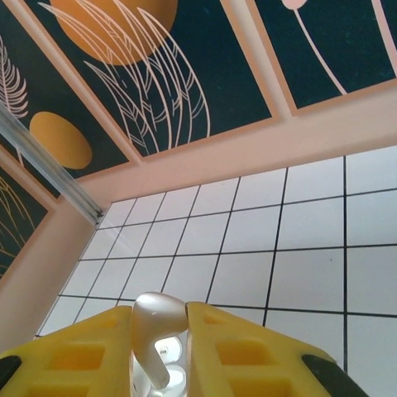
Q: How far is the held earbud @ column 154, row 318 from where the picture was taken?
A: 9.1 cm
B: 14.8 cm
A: A
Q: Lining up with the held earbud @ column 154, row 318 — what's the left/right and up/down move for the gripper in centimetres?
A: left: 0.1 cm, up: 0.3 cm
